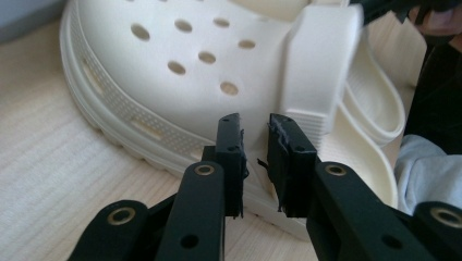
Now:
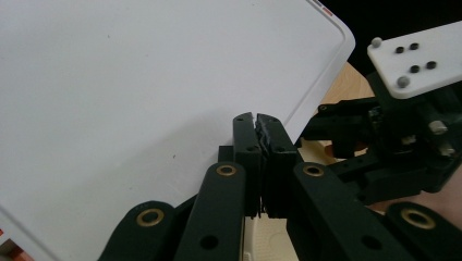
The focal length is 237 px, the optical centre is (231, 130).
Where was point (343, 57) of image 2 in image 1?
out of view
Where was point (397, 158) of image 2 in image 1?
out of view
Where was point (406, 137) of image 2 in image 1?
out of view
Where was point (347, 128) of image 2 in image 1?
out of view
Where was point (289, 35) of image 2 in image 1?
out of view
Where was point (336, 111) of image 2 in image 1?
out of view
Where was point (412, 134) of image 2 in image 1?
out of view
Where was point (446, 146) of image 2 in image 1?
out of view
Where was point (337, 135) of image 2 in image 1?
out of view
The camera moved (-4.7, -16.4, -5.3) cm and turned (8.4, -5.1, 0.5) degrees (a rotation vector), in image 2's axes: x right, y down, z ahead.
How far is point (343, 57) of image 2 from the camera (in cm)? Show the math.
Same point in image 1: out of view, so can't triangulate
Depth ≈ 17.6 cm
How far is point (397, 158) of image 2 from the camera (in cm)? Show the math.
Same point in image 1: out of view, so can't triangulate
Depth ≈ 15.8 cm
